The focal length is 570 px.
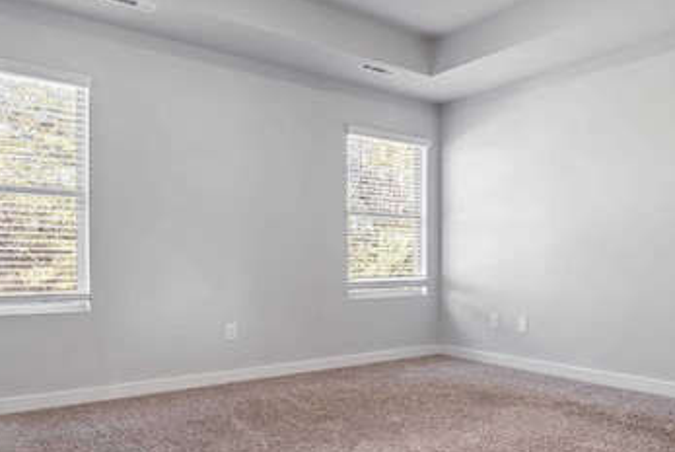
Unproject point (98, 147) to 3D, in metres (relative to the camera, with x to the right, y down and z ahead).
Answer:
(-1.46, -0.48, 3.95)

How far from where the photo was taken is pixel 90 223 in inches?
154

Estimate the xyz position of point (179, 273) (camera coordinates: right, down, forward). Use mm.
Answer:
(-1052, 348, 4171)

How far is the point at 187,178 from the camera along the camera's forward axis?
4228 mm

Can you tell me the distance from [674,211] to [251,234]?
3021 mm

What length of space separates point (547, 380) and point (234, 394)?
223 cm

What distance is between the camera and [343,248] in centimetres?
487

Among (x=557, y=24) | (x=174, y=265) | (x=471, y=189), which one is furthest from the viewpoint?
(x=471, y=189)

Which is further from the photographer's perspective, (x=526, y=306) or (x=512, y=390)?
(x=526, y=306)

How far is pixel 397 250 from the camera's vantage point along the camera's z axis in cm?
521

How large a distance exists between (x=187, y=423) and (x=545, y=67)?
348 cm

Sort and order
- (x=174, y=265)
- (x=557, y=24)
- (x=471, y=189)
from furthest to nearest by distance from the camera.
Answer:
(x=471, y=189)
(x=174, y=265)
(x=557, y=24)

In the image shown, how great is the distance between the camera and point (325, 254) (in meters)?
4.78

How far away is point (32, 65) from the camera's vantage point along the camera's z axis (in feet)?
12.3

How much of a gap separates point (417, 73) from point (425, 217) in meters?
1.40

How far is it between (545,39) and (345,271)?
240 cm

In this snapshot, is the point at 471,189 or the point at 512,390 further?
the point at 471,189

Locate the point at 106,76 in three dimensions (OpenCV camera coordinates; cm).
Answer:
(-141, -92, 398)

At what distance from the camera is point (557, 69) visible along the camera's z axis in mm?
4255

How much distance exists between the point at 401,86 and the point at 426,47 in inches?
17.7

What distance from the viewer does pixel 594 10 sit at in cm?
330

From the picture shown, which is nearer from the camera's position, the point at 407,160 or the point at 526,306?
the point at 526,306

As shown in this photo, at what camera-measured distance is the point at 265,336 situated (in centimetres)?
448
